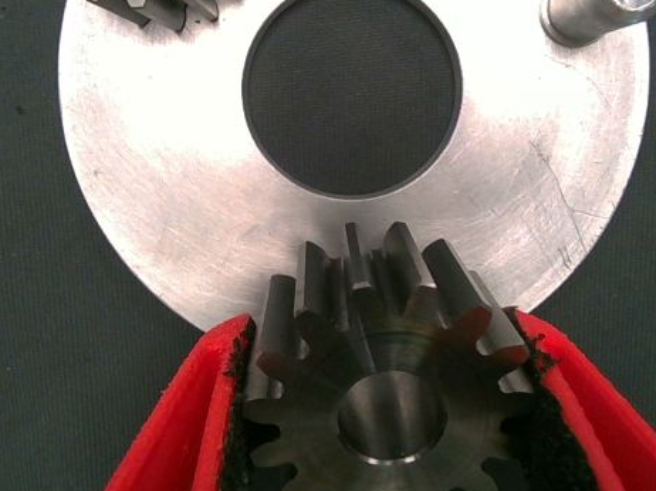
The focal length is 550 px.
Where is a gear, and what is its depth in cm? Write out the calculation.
Position in the image: (396, 392)
Endpoints: (254, 345), (519, 415)
Size in the image = √((519 - 254)² + (415 - 345)²) = 274 px
Real size ≈ 3.9 cm
Distance = focal length × real size / size in the image = 550 × 3.9 / 274 = 7.8 cm
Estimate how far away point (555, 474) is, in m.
0.07
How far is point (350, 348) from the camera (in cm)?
7.5
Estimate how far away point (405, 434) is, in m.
0.08
